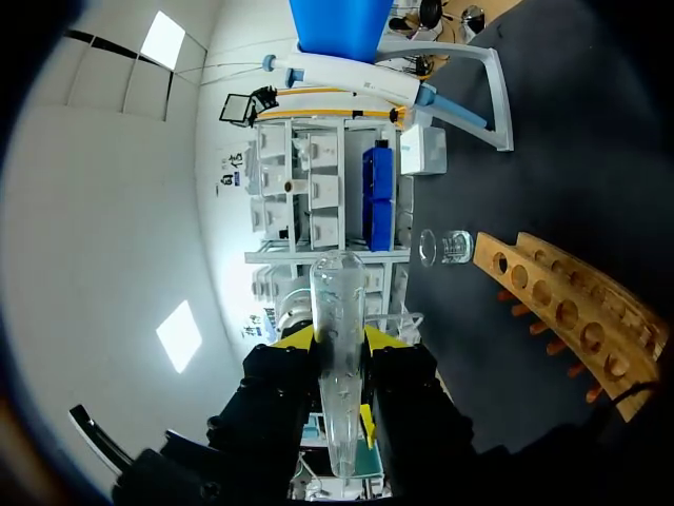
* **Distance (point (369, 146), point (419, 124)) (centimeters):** 190
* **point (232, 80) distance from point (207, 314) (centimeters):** 286
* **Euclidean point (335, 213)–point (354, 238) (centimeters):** 56
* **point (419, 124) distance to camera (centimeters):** 38
